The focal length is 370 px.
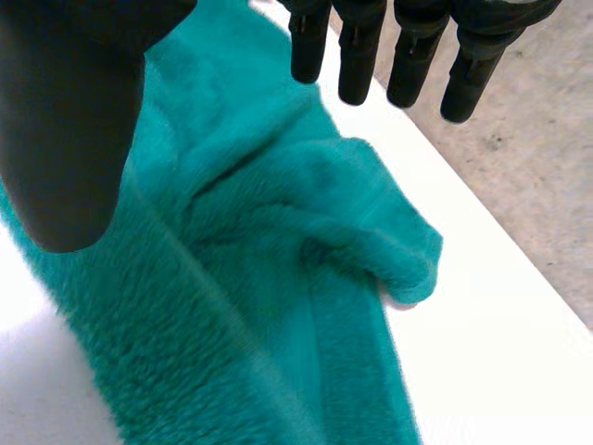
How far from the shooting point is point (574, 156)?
0.49m

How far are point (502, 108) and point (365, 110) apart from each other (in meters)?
0.20

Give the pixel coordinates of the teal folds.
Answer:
[279,279]

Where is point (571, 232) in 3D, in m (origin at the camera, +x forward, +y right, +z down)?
(0.505, 0.388, 0.018)

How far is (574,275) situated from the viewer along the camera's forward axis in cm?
51.2

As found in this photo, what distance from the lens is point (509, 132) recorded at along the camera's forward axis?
0.53 metres

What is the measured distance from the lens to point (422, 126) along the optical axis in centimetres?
60.8

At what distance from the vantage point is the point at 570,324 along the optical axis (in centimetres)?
47.0

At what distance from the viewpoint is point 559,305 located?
1.607ft

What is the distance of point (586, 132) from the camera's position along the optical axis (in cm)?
47.5

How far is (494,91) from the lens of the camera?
0.53m

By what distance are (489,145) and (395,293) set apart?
1.255ft

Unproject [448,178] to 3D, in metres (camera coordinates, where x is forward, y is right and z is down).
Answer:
(0.544, 0.233, -0.061)

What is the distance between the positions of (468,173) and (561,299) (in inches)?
8.72

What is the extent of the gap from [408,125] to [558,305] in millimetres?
332
